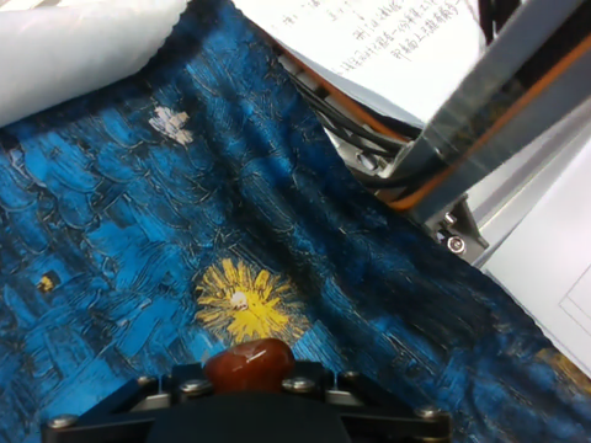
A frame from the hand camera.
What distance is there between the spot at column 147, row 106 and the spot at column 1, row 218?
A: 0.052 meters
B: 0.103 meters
B
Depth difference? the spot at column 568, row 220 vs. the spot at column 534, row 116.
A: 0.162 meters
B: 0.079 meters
A
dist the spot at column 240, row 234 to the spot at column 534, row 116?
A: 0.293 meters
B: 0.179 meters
B
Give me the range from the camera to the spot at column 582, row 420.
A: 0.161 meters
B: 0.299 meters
B
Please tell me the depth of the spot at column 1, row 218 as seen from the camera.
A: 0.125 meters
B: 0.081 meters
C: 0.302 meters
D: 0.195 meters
C
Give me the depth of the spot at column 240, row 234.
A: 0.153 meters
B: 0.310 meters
B
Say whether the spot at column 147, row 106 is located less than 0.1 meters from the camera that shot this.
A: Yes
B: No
B
